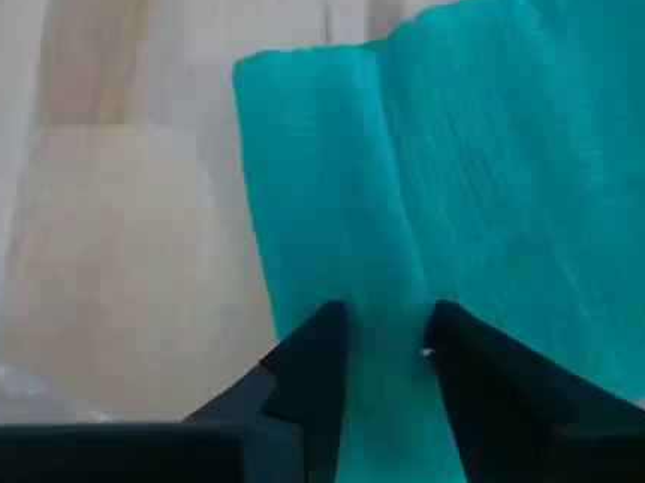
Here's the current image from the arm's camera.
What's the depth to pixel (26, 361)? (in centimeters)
Its depth is about 12.1 centimeters.
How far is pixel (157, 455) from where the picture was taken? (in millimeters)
Somewhere near 36 millimeters.
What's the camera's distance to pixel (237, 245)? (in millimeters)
Approximately 119 millimeters.
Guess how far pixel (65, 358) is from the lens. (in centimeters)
The depth is 12.0 centimeters.
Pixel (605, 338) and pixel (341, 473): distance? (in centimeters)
Approximately 6.5 centimeters.
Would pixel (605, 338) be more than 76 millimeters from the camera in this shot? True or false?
true
